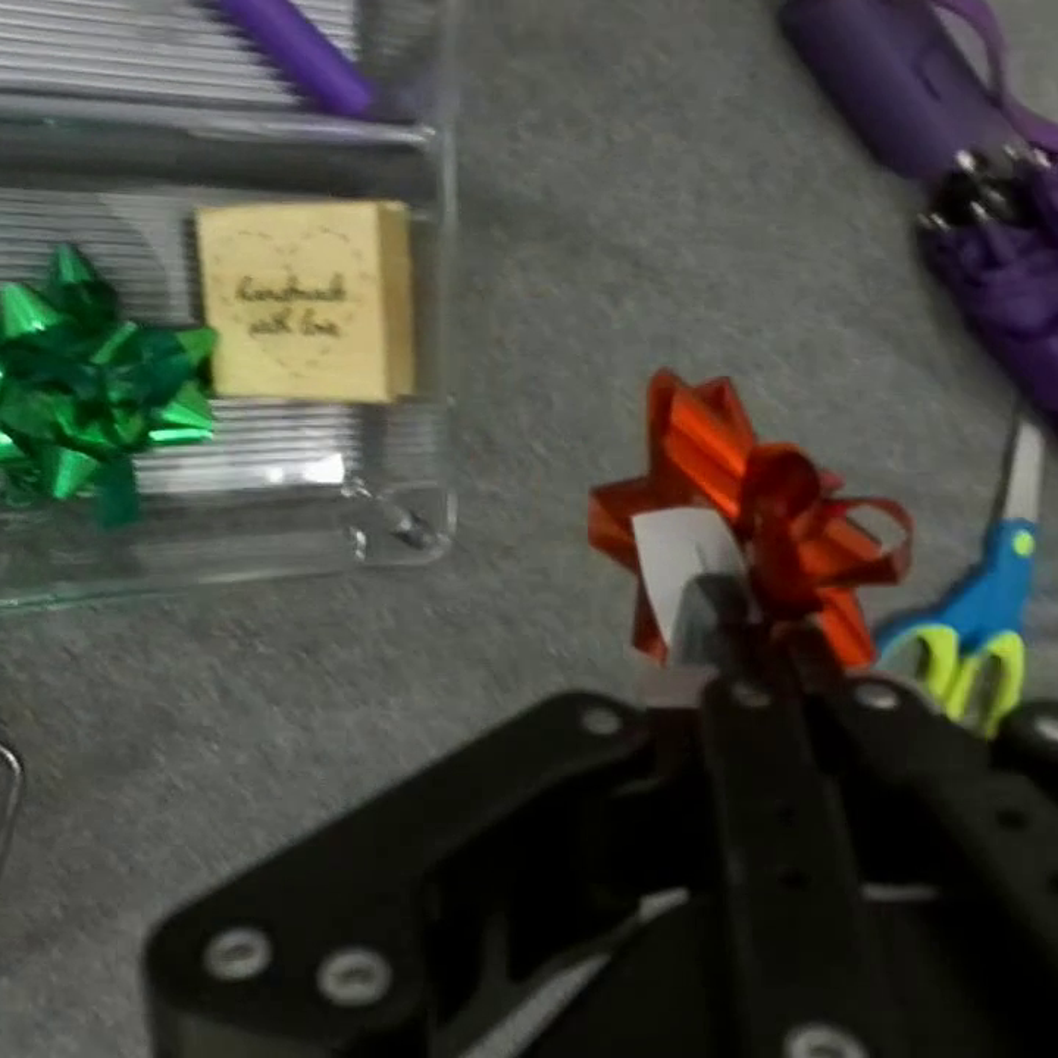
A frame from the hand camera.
breadth of the square tan block at (x=309, y=301) ... 6 centimetres.
the shiny green star-shaped ribbon bow at (x=80, y=376) z distance from camera ... 28 centimetres.
the square tan block at (x=309, y=301) camera range ... 28 centimetres.
the shiny red star-shaped ribbon bow at (x=800, y=545) camera range ... 15 centimetres.
